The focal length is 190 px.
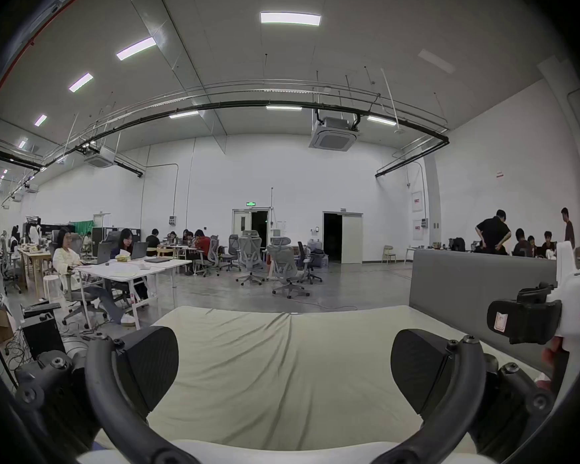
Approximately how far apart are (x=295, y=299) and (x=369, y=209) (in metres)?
5.340

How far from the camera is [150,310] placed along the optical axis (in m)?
1.997

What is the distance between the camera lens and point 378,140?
6359 millimetres

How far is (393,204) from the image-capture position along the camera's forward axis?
275.68 inches

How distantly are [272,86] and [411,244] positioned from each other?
747.2cm

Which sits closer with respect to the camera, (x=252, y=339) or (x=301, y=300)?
(x=252, y=339)

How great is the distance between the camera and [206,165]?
21.057 ft

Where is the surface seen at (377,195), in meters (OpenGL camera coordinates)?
(3.477, 1.465, -6.973)

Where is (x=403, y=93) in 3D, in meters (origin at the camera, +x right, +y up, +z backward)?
(2.892, 3.529, -3.397)

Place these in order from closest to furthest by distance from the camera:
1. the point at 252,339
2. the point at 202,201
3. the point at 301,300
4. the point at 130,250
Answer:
the point at 252,339 → the point at 130,250 → the point at 301,300 → the point at 202,201

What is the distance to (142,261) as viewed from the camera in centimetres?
164.9

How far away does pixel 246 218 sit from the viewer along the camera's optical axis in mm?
6613

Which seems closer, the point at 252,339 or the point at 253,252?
the point at 252,339

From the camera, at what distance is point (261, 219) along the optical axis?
6.695 m

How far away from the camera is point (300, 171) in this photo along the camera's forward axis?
22.225 feet

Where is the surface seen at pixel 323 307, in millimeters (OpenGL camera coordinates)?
(511, -1157, -2735)

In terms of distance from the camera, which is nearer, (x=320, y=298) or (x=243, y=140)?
(x=320, y=298)

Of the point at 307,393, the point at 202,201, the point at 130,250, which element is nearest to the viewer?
the point at 307,393

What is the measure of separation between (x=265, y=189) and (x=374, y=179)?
430.3 centimetres

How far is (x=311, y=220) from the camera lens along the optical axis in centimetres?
683.0

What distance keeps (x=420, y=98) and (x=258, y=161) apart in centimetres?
569.8

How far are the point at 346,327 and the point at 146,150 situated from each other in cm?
902.6

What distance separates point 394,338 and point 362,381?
0.457 m
